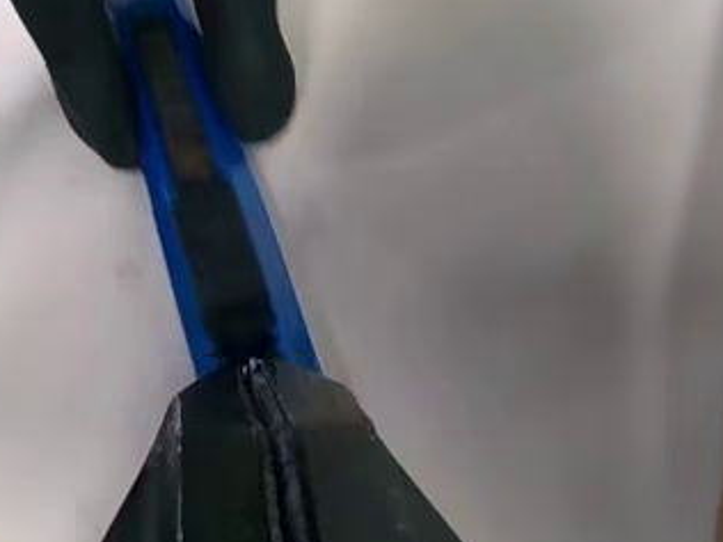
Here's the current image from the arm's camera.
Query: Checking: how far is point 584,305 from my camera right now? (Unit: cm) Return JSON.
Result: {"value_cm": 13}
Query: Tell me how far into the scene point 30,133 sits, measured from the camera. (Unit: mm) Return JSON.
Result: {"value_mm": 143}
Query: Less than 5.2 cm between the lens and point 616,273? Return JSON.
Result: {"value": false}
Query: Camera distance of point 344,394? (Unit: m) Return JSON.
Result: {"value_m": 0.08}
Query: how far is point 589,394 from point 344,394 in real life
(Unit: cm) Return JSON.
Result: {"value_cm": 5}
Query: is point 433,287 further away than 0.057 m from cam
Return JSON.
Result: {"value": true}
